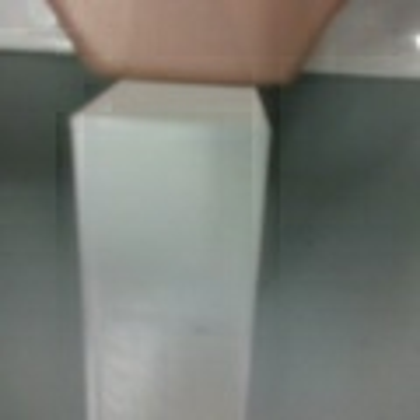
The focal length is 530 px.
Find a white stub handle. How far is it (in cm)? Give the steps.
Position in the image: (169, 264)
Edge pixels: (82, 250), (257, 250)
Size in the image = 257 - 82 = 175 px
Physical size: about 1.8 cm
Distance = focal length * physical size / size in the image = 530 * 1.8 / 175 = 5.5 cm
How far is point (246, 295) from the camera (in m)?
0.057
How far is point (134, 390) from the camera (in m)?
0.064
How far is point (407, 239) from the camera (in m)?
0.137
